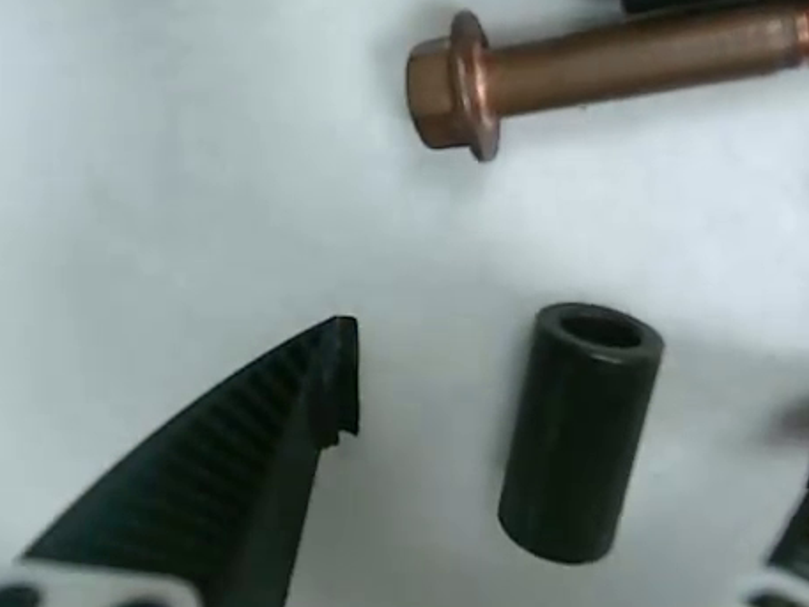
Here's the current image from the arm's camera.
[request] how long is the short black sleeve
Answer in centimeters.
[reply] 3.8 centimeters
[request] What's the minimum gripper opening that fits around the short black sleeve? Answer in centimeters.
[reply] 1.8 centimeters
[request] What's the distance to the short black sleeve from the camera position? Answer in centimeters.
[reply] 11.1 centimeters
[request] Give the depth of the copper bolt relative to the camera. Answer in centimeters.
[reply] 9.8 centimeters
